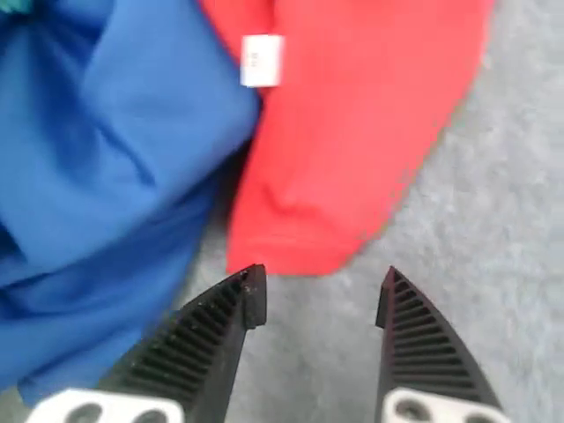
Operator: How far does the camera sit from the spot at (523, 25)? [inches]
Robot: 9 in
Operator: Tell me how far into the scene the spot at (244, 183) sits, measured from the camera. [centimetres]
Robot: 16 cm
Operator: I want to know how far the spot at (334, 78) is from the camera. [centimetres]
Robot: 15 cm
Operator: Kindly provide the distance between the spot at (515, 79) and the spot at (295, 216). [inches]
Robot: 6 in
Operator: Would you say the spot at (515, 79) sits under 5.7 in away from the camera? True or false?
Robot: False
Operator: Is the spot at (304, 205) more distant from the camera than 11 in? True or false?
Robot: False
